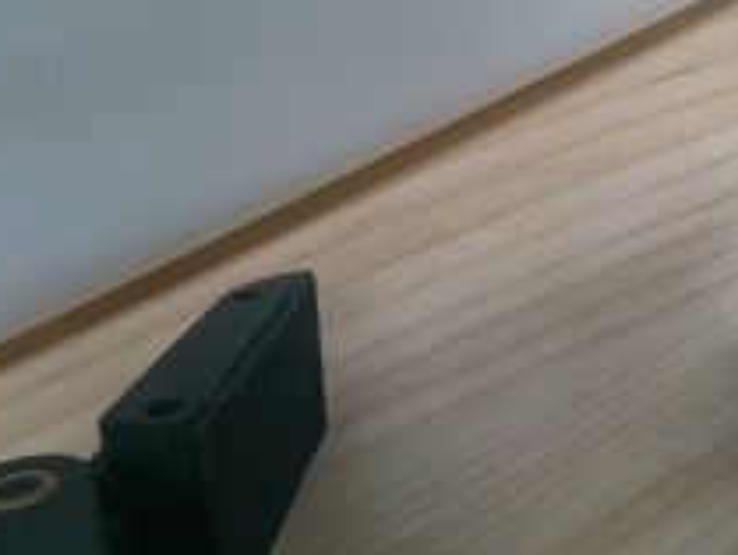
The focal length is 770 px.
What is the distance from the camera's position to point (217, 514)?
2.72 inches

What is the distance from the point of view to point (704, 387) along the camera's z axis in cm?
9.9

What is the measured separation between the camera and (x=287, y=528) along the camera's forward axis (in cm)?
9.9

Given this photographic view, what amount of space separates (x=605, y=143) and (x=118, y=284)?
3.05 inches

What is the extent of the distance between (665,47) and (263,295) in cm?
8.8

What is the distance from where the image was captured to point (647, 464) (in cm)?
9.6

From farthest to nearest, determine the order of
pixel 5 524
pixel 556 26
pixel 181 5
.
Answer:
pixel 556 26, pixel 181 5, pixel 5 524

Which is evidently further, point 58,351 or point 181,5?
point 58,351

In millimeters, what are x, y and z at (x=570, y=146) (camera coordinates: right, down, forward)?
(33, -22, 123)

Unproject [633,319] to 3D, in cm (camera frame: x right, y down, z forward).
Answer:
(3.8, 0.6, 10.6)

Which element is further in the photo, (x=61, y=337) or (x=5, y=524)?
(x=61, y=337)

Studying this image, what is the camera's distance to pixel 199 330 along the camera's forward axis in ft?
0.271

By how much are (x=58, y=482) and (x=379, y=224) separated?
65 millimetres

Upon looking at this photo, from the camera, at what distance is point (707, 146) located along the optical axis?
0.119m

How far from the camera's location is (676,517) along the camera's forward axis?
9.2 cm

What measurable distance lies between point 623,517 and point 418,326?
0.038 meters

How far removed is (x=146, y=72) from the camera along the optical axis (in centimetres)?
9.6

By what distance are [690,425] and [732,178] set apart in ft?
0.142

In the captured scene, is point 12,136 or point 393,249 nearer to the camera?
point 12,136

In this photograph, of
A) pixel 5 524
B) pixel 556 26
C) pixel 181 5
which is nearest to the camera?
pixel 5 524

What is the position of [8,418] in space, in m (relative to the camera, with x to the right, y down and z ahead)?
(-0.048, 0.019, 0.112)

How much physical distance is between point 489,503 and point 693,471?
27 millimetres

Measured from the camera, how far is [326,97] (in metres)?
0.105
